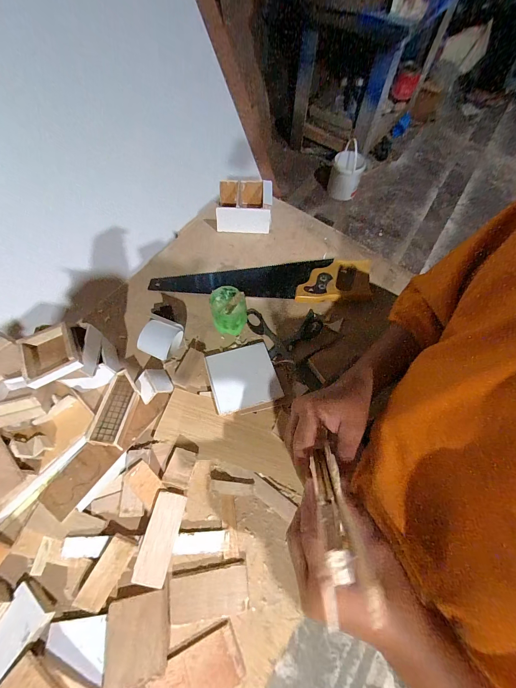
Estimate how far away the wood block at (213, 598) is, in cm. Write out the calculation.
Edges: (169, 603), (248, 586)
Actual size ≈ 9.5 cm
Size in pixels = sqrt((248 - 169)^2 + (603 - 586)^2) = 81 px
Focal length ≈ 280 px
Distance from the camera = focal length * actual size / size in pixels = 280 * 9.5 / 81 = 32.8 cm
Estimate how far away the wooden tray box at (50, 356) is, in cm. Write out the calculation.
Edges: (22, 376), (79, 350)
Actual size ≈ 7.7 cm
Size in pixels = sqrt((79 - 22)^2 + (376 - 350)^2) = 63 px
Distance from the camera = focal length * actual size / size in pixels = 280 * 7.7 / 63 = 34.2 cm
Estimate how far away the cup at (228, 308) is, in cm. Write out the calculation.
Edges: (228, 285), (228, 335)
Actual size ≈ 8.3 cm
Size in pixels = 335 - 285 = 50 px
Distance from the camera = focal length * actual size / size in pixels = 280 * 8.3 / 50 = 46.5 cm
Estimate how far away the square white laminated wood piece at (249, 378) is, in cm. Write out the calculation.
Edges: (210, 388), (275, 371)
Actual size ≈ 10.7 cm
Size in pixels = sqrt((275 - 210)^2 + (388 - 371)^2) = 67 px
Distance from the camera = focal length * actual size / size in pixels = 280 * 10.7 / 67 = 44.7 cm
